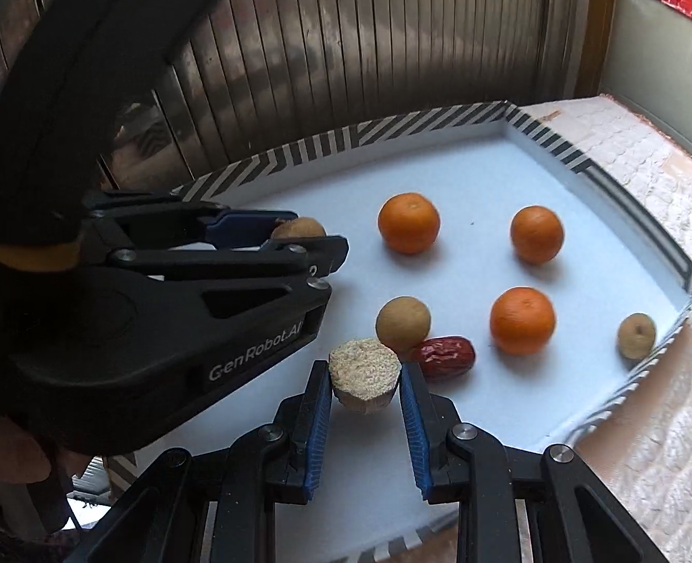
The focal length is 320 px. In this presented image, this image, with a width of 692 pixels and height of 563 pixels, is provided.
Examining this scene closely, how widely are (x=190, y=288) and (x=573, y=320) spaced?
6.80 inches

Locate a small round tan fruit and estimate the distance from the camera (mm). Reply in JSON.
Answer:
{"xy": [402, 321], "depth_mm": 131}

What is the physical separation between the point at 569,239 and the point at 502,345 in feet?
0.34

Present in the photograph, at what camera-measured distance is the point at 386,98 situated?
35.4 cm

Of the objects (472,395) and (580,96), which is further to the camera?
(580,96)

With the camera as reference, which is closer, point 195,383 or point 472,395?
point 195,383

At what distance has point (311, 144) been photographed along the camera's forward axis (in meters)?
0.20

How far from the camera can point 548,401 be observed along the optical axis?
118mm

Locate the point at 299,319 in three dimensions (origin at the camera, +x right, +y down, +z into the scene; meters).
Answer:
(-0.013, 0.010, 0.086)

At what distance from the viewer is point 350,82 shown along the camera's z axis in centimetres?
31.7

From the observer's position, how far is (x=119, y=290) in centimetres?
5.2

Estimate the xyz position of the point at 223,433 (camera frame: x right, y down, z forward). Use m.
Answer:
(-0.057, 0.069, 0.128)

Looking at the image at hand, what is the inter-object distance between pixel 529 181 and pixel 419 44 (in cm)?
24.8

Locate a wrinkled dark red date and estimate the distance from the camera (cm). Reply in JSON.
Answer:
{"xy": [444, 356], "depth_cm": 12.4}

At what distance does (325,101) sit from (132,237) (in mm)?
291

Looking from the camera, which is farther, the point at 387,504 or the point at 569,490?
the point at 387,504

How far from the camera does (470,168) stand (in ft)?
0.73

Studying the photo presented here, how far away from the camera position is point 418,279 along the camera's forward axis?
166mm

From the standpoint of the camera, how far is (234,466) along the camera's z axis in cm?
6.3
